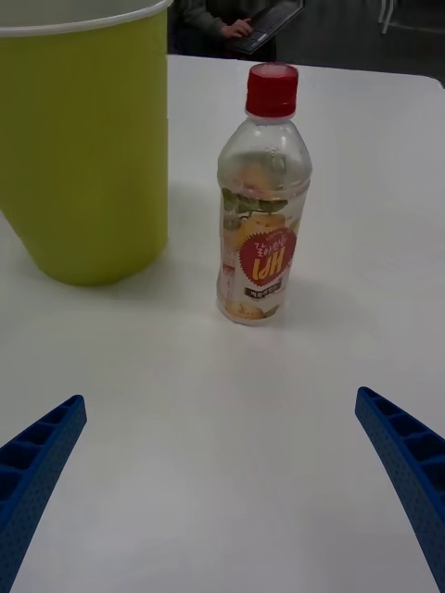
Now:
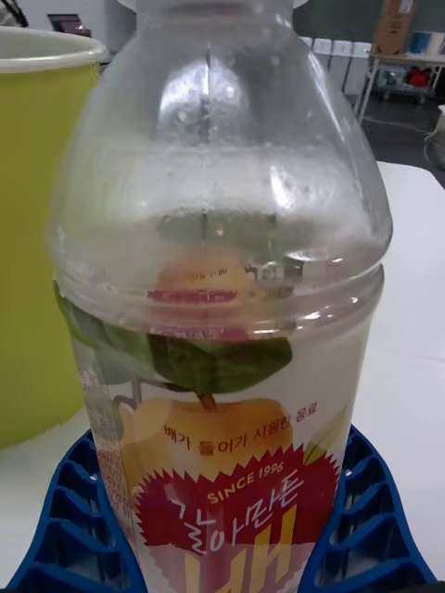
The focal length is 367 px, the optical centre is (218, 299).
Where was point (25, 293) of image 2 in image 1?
[130, 163]
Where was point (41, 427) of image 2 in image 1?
[129, 270]
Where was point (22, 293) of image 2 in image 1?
[129, 163]
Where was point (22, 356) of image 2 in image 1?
[124, 210]
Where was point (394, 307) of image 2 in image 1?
[384, 194]
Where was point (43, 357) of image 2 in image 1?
[135, 213]
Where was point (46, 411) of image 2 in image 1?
[133, 257]
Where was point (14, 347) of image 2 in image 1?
[121, 202]
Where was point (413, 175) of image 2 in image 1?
[421, 83]
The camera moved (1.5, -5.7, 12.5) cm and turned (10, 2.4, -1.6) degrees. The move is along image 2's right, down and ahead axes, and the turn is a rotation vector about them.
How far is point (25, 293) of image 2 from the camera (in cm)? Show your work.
Match in image 1: (130, 163)
Lens distortion: small
With the camera's turn undone = (130, 163) rotated by (-10, -2.4, 1.6) degrees = (121, 229)
Shift in x = 121 - 25 = 96 px
Pixels from centre = 121 - 218 = -97 px
Depth = (focal length * move right - pixels from centre * move ahead) / shift = (367 * 1.5 - (-97) * 12.5) / 96 = (550.5 - (-1212.5)) / 96 = 1763 / 96 = 18.4 cm
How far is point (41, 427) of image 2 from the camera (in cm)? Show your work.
Match in image 1: (129, 270)
Lens distortion: small
With the camera's turn undone = (129, 270) rotated by (-10, -2.4, 1.6) degrees = (112, 332)
Shift in y = 332 - 427 = -95 px
Pixels from centre = 332 - 299 = 33 px
Depth = (focal length * move down - pixels from centre * move ahead) / shift = (367 * (-5.7) - 33 * 12.5) / (-95) = (-2091.9 - 412.5) / (-95) = -2504.4 / (-95) = 26.4 cm
